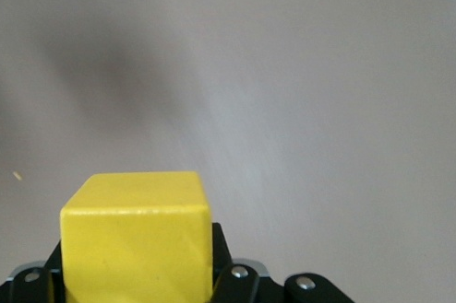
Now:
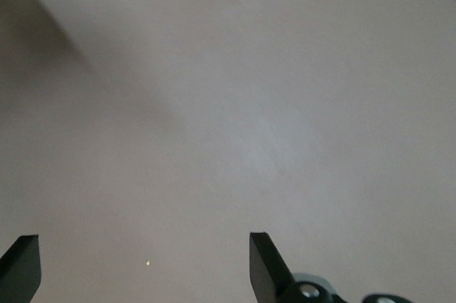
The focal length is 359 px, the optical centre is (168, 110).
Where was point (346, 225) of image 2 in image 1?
[264, 192]
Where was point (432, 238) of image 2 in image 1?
[362, 237]
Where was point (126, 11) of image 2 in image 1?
out of view
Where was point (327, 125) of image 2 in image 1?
[269, 64]
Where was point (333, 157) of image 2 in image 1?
[268, 104]
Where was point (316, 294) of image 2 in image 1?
on the gripper
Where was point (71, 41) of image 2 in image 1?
out of view
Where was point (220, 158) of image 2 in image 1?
[132, 70]
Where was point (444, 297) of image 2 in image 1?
out of view
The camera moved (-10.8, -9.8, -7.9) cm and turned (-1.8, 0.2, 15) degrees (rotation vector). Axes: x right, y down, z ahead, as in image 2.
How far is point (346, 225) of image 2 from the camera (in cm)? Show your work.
In image 1: (264, 192)
Lens distortion: small
Without the rotation = (264, 192) rotated by (1.8, -0.2, -15) degrees = (279, 153)
Shift in y = 153 - 225 = -72 px
Pixels from centre = 153 - 110 = 43 px
Depth = (focal length × move down - pixels from centre × move ahead) / shift = (359 × (-9.8) - 43 × (-7.9)) / (-72) = (-3518.2 - (-339.7)) / (-72) = -3178.5 / (-72) = 44.1 cm
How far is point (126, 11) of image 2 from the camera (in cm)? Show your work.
In image 1: out of view, so can't triangulate
Depth by eye ≈ 41.1 cm
